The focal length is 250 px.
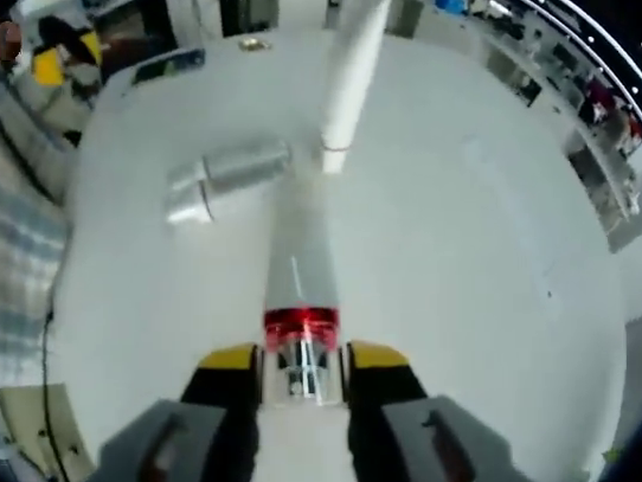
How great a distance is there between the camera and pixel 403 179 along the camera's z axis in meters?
0.262

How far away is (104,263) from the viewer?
0.568ft

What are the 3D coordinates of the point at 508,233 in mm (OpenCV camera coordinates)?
(250, -7, 260)

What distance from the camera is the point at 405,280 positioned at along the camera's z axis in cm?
21.4

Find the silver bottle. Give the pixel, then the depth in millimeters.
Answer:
[228,178], 197 millimeters

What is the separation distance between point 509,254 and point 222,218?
334mm

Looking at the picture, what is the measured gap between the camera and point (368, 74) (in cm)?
14.6

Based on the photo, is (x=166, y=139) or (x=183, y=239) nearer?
(x=183, y=239)

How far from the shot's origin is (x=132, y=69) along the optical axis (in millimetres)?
318

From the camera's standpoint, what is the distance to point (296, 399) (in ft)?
0.276

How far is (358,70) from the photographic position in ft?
0.461

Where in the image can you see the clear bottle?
(302, 272)

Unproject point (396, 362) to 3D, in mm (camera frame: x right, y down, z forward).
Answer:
(30, 47, 84)

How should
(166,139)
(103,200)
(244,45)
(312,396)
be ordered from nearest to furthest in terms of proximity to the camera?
(312,396) < (103,200) < (166,139) < (244,45)

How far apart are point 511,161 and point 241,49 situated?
554mm

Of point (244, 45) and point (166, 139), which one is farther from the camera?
point (244, 45)

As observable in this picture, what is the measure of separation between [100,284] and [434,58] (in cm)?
81.3

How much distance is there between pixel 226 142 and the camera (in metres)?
0.249

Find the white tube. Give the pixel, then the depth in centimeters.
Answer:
(352, 71), 14.2 centimeters
